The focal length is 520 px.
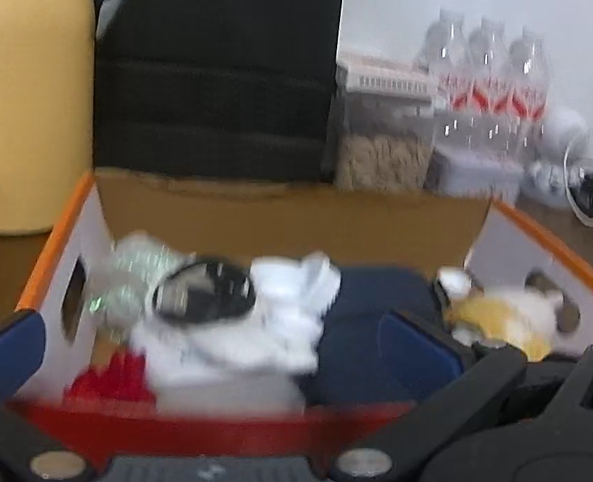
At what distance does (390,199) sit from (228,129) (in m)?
0.207

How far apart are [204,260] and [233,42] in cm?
31.4

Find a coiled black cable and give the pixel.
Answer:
[205,292]

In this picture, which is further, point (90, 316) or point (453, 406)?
point (90, 316)

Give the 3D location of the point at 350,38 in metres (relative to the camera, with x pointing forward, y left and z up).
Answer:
(0.618, -0.073, 0.250)

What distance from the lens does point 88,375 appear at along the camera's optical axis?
8.05 inches

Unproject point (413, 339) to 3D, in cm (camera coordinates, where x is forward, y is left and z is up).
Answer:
(12.6, -2.9, -2.5)

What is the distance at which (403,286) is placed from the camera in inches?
11.72

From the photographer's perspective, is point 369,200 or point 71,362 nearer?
point 71,362

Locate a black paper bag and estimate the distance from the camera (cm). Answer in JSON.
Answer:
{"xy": [219, 33], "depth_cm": 49.1}

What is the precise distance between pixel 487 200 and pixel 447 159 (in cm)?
15.9

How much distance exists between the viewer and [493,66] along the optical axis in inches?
24.78

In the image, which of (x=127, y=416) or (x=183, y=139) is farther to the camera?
(x=183, y=139)

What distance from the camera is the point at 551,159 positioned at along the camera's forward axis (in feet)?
2.213

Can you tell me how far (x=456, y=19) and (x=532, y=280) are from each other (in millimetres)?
376

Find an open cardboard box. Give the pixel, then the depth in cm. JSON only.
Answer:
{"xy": [569, 260], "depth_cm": 33.2}

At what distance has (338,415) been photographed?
17.8 cm

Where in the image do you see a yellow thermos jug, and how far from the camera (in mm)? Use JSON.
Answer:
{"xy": [15, 82], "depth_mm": 341}

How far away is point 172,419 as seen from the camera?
6.41 inches

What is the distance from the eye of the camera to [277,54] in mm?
503

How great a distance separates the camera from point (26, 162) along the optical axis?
0.370 meters
